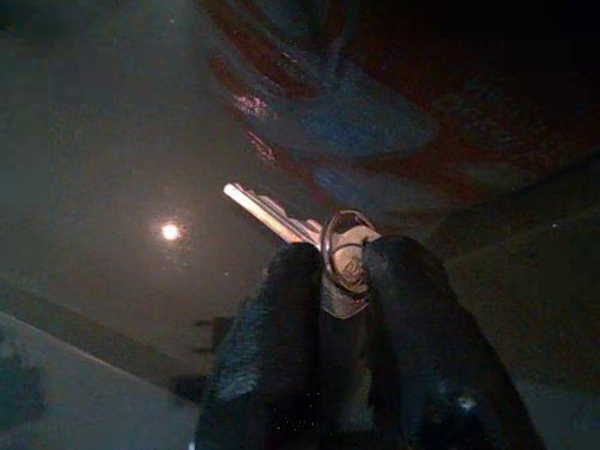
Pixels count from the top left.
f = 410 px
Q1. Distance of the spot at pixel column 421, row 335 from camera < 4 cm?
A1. no

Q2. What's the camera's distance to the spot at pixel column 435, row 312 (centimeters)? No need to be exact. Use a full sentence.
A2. The distance between the lens and the spot at pixel column 435, row 312 is 7 cm.

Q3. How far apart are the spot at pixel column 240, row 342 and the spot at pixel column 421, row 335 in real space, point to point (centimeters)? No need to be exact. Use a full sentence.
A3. A straight line from the spot at pixel column 240, row 342 to the spot at pixel column 421, row 335 would be 3 cm long.

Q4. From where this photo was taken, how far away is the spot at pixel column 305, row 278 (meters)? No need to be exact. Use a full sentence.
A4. The spot at pixel column 305, row 278 is at a depth of 0.08 m.

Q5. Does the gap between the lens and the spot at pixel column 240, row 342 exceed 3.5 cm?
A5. yes

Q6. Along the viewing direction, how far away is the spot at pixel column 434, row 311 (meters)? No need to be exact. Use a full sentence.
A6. Along the camera's viewing axis, the spot at pixel column 434, row 311 is 0.07 m out.

